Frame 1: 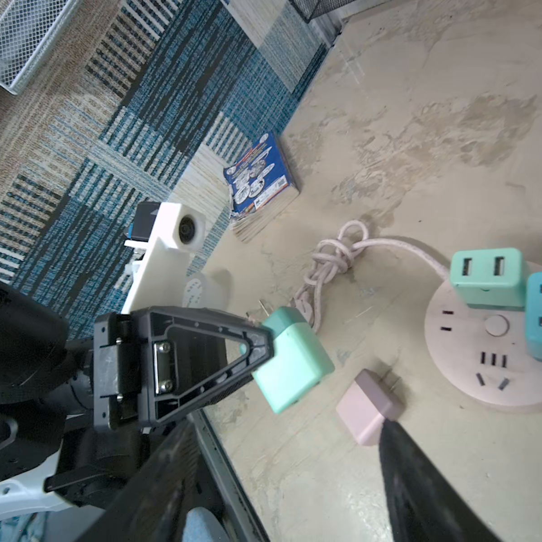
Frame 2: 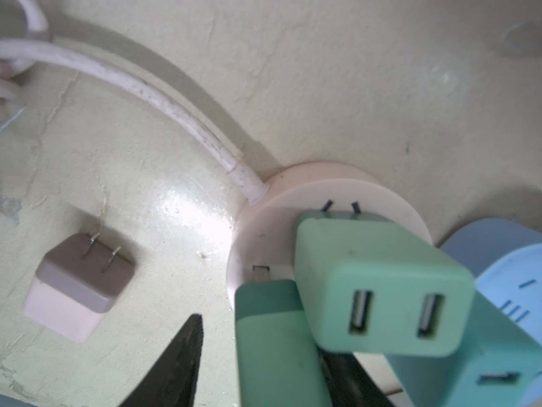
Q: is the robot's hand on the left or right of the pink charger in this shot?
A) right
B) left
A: A
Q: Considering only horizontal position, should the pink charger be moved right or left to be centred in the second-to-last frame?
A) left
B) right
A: A
